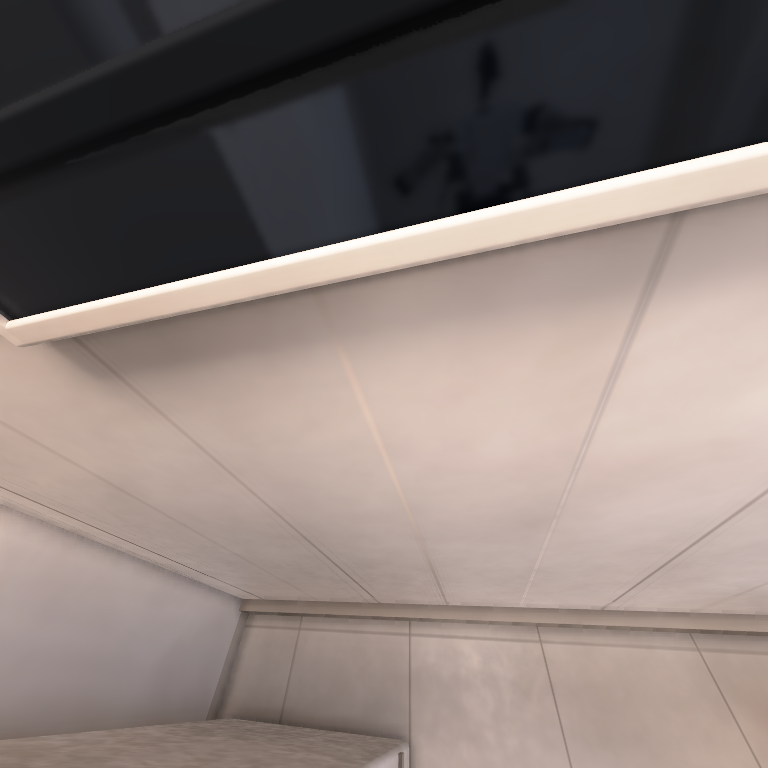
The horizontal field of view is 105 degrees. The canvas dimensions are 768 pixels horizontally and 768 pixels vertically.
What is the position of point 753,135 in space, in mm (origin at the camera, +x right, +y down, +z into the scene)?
(183, -123, 144)

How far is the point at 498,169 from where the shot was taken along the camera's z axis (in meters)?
0.16

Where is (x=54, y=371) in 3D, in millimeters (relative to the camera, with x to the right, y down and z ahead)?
(-360, -14, 318)

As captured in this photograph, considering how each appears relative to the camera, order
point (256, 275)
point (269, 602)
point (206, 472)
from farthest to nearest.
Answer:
point (269, 602), point (206, 472), point (256, 275)

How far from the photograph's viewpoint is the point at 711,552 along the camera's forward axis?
55.9 centimetres

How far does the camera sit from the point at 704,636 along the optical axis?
3.007 feet

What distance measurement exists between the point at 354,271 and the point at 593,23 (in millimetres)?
153

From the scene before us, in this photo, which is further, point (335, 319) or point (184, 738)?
point (184, 738)

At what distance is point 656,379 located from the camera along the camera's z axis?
27.4cm

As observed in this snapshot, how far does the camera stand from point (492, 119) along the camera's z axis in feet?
0.48

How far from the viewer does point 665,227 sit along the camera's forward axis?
0.19 m

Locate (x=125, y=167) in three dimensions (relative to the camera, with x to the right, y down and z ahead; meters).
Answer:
(-0.151, -0.126, 0.170)

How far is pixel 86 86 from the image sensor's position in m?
0.15

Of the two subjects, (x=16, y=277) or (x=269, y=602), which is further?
(x=269, y=602)

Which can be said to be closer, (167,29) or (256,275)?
(167,29)

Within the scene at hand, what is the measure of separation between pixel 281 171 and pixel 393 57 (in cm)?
7.7

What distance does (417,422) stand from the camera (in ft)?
1.12

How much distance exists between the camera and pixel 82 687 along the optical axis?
0.70 metres

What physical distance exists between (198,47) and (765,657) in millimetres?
1710

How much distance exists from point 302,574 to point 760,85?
1.11 m

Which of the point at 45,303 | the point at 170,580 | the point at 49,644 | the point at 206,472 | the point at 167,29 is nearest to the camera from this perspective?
the point at 167,29

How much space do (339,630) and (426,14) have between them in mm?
1528

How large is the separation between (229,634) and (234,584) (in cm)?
29.7
